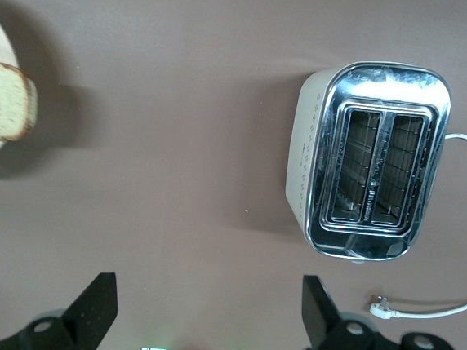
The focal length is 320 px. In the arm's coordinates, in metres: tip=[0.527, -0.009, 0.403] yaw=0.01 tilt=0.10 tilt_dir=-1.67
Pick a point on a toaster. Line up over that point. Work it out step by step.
Toaster: pixel (371, 120)
Spot straight below the gripper: (227, 152)
Offset right in the image ≈ 0.184 m
Offset up in the image ≈ 0.064 m
Image right, in the arm's axes = (cos(yaw), sin(yaw)) = (cos(0.01), sin(0.01)) = (1.000, 0.010)
Image up, in the arm's axes = (-sin(yaw), cos(yaw)) = (-0.010, 1.000)
Move = offset right · image right + offset up · image up = 0.184 · (1.000, 0.010) + 0.064 · (-0.010, 1.000) = (0.183, 0.066) m
Target = tip + move = (0.527, -0.009) + (0.183, 0.066) = (0.710, 0.057) m
Length of the move = √(0.183² + 0.066²) = 0.195 m
Lined up before the move (within 0.02 m)? 0.195 ≥ 0.02, so no
